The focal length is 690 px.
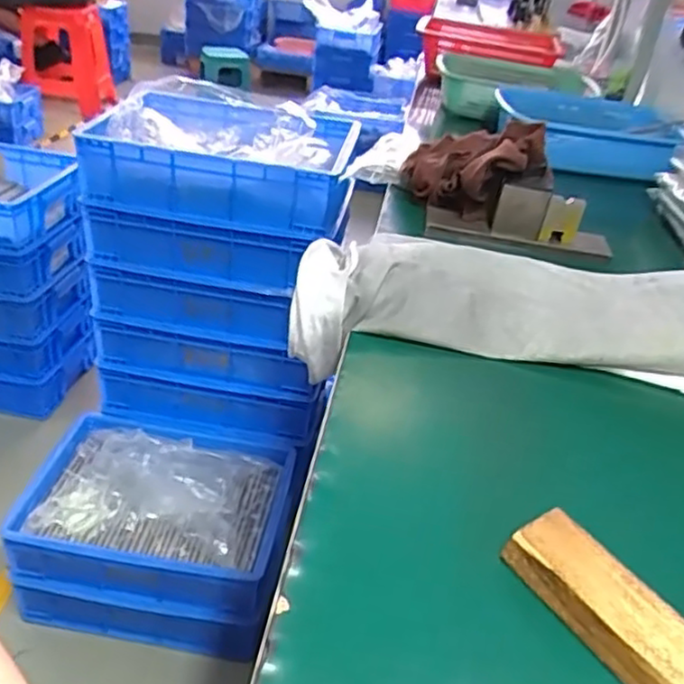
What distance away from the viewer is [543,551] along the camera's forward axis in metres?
0.37

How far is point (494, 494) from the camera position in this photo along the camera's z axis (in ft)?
1.93

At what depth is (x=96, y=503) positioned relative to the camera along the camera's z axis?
42.52 inches

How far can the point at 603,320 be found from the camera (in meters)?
0.60

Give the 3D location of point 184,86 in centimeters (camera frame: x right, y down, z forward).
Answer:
(-25.7, -41.8, 113.0)

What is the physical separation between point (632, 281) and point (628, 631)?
0.41 m

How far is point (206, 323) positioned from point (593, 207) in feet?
2.03

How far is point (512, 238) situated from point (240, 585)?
2.012ft

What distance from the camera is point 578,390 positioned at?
22.27 inches

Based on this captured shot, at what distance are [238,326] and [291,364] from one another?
108 millimetres

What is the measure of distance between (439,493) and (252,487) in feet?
2.03

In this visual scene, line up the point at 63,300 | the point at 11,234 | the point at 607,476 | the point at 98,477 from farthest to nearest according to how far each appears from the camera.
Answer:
the point at 63,300, the point at 11,234, the point at 98,477, the point at 607,476

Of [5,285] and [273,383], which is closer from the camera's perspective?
[273,383]

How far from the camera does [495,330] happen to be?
0.57 metres

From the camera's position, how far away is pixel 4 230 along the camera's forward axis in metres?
1.26

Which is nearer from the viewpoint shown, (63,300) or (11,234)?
(11,234)

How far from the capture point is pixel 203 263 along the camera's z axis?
1060mm

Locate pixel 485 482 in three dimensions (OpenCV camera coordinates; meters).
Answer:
(0.122, 0.120, 0.590)

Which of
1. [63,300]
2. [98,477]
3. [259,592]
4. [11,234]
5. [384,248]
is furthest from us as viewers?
[63,300]

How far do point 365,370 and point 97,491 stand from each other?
699 millimetres

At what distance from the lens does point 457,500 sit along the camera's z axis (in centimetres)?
59.2

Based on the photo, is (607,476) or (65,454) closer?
(607,476)

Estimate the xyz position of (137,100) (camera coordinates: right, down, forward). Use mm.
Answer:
(-330, -390, 1119)
